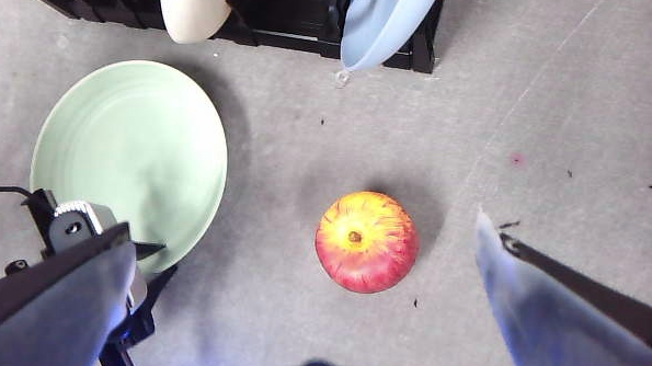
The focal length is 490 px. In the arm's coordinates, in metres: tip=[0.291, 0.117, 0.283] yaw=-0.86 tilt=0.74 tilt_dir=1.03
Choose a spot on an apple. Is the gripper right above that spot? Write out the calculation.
Apple: pixel (367, 242)
Going straight down, the gripper lands at: (394, 279)
Offset right in the picture ≈ -0.016 m
Offset up in the picture ≈ 0.024 m
Picture right, in the arm's axes = (cos(yaw), sin(yaw)) = (cos(-0.86), sin(-0.86)) = (0.652, -0.758)
Picture up, in the arm's axes = (-sin(yaw), cos(yaw)) = (0.758, 0.652)
Move = offset right × picture right + offset up × picture up = -0.016 × (0.652, -0.758) + 0.024 × (0.758, 0.652) = (0.008, 0.028) m
Goal = tip + move = (0.291, 0.117) + (0.008, 0.028) = (0.299, 0.145) m
Distance to move = √(0.008² + 0.028²) = 0.029 m
Lined up (within 0.02 m)? 0.029 ≥ 0.02, so no
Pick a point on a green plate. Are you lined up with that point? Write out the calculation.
Green plate: pixel (127, 155)
Going straight down, the gripper lands at: (394, 279)
Offset right in the picture ≈ -0.255 m
Offset up in the picture ≈ 0.119 m
Picture right, in the arm's axes = (cos(yaw), sin(yaw)) = (cos(-0.86), sin(-0.86)) = (0.652, -0.758)
Picture up, in the arm's axes = (-sin(yaw), cos(yaw)) = (0.758, 0.652)
Move = offset right × picture right + offset up × picture up = -0.255 × (0.652, -0.758) + 0.119 × (0.758, 0.652) = (-0.076, 0.271) m
Goal = tip + move = (0.291, 0.117) + (-0.076, 0.271) = (0.215, 0.388) m
Distance to move = √((-0.076)² + 0.271²) = 0.281 m
Lined up (within 0.02 m)? 0.281 ≥ 0.02, so no
